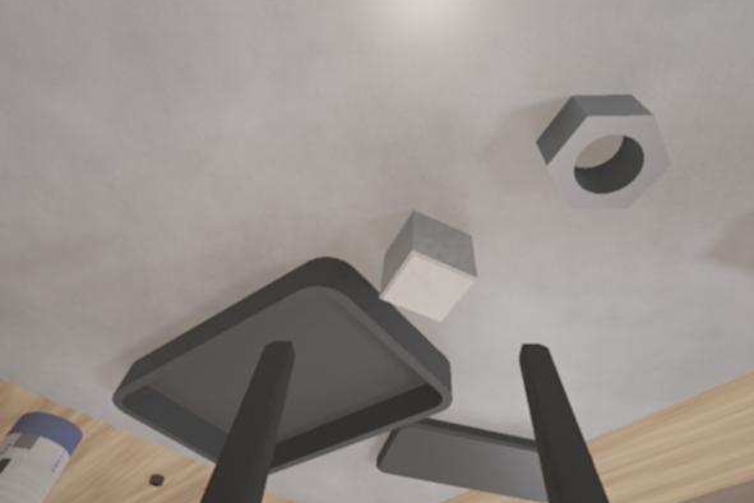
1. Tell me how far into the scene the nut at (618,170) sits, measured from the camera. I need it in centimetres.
17.4
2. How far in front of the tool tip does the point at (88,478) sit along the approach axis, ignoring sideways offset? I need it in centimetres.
7.8
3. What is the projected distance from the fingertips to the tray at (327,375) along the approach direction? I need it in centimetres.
7.7
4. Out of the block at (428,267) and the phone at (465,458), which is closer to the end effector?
block
